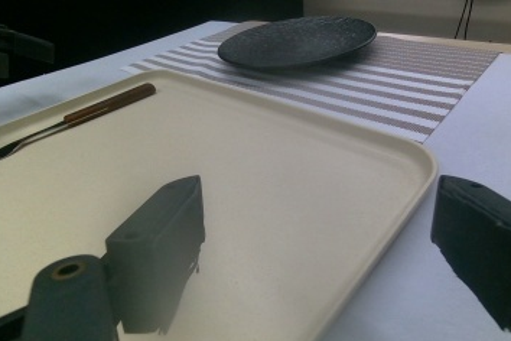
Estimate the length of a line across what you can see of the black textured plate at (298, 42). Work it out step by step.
Actual size ≈ 20.0 cm
Opposite edges: (218, 54), (375, 31)
Apparent size = √((375 − 218)² + (54 − 31)²) = 159 px
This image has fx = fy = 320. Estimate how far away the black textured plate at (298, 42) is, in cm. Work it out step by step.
Depth = focal length × actual size ÷ apparent size = 320 × 20.0 ÷ 159 = 40.3 cm
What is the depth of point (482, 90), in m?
0.284
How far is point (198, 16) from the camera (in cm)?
96.0
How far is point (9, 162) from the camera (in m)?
0.275
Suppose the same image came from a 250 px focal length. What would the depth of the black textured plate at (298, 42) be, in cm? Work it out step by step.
Depth = focal length × actual size ÷ apparent size = 250 × 20.0 ÷ 159 = 31.4 cm
